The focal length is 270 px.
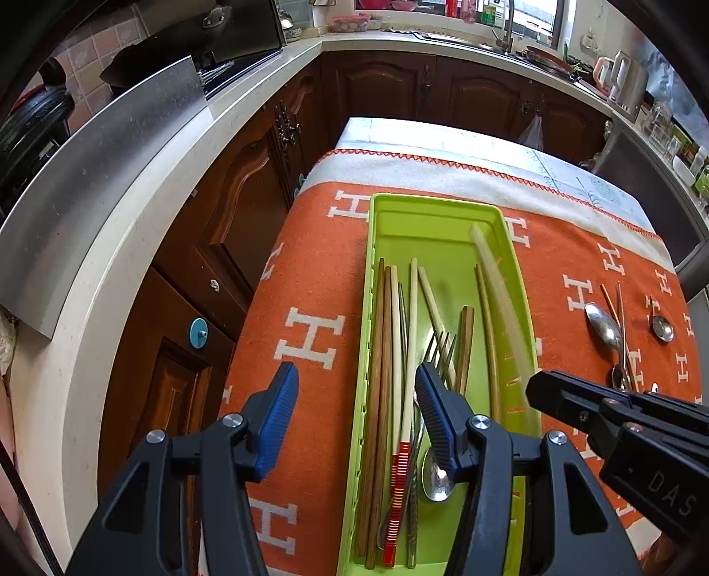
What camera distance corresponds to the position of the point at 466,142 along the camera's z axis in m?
0.36

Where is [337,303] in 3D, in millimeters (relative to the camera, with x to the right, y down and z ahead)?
(-12, 2, 223)

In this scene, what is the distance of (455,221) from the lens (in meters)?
0.23

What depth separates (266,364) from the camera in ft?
0.66

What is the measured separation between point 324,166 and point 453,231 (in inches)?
7.48

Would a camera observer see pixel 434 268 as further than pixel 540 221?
No

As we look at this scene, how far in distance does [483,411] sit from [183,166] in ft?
1.11

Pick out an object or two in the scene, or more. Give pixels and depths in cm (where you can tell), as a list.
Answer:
- fork (439,350): 19.8 cm
- kettle (621,73)
- pale counter (146,186): 18.1 cm
- orange blanket (310,275): 23.8 cm

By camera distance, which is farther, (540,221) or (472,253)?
(540,221)

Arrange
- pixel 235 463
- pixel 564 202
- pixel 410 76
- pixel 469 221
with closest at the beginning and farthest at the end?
pixel 235 463, pixel 469 221, pixel 564 202, pixel 410 76

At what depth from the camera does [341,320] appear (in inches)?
8.50

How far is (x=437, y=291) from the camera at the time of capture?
0.740 feet

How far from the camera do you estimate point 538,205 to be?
0.28 metres

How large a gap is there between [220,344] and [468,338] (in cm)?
30.6

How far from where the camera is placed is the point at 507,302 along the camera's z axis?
19.0cm

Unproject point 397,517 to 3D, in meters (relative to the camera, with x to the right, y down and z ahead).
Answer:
(0.030, 0.144, 0.136)

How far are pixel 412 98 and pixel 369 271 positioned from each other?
849 mm

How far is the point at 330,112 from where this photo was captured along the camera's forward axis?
2.567ft
